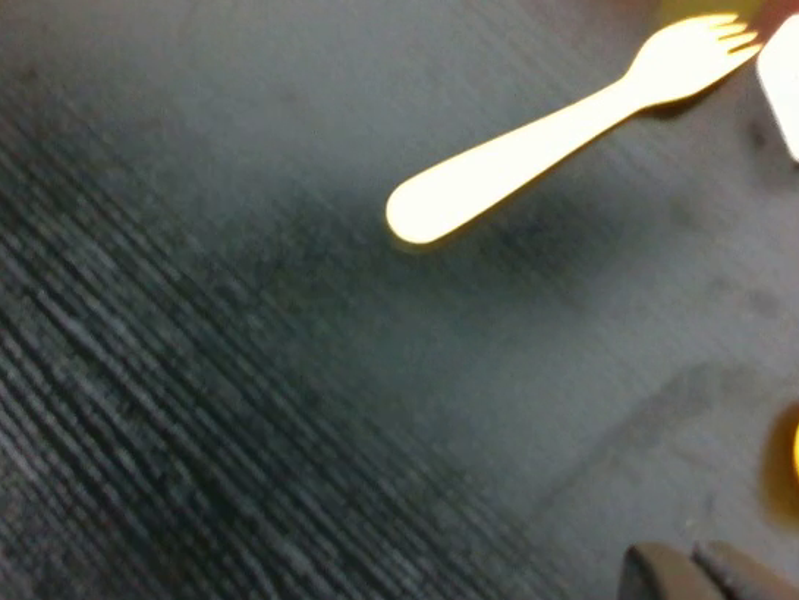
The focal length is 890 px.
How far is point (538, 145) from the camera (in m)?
0.328
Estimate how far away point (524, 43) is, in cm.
34.2
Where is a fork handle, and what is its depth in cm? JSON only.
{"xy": [453, 191], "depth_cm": 31.9}
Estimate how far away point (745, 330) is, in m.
0.313
